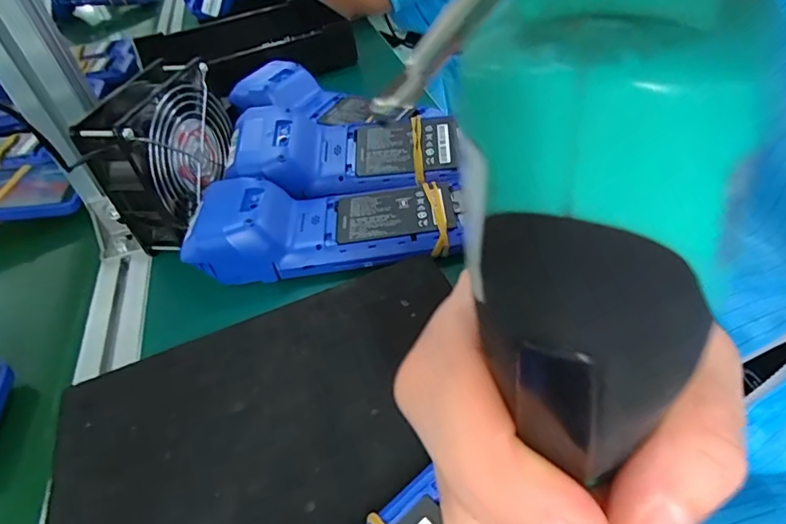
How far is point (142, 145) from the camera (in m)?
0.39
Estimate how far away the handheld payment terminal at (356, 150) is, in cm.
44.8
